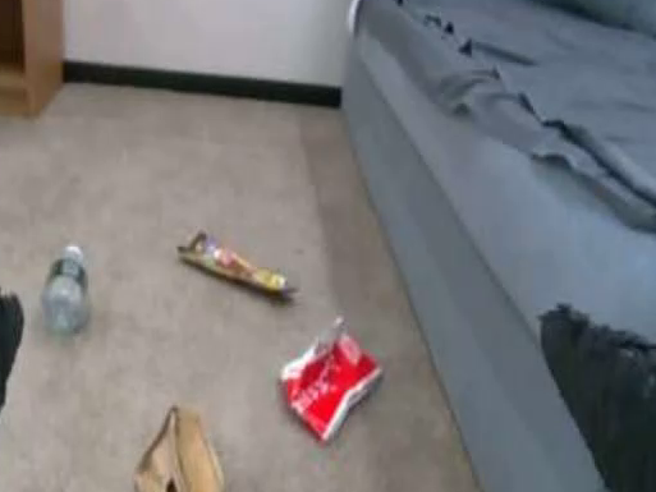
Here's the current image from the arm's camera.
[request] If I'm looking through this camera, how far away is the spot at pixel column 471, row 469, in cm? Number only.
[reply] 74.9
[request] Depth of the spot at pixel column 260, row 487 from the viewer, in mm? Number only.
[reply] 664
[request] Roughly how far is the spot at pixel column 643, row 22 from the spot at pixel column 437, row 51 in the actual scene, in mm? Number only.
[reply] 472
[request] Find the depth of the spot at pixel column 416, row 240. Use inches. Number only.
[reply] 39.1
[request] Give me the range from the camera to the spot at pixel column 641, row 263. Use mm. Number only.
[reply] 469
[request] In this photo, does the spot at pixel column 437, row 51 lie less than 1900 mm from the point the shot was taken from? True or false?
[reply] True
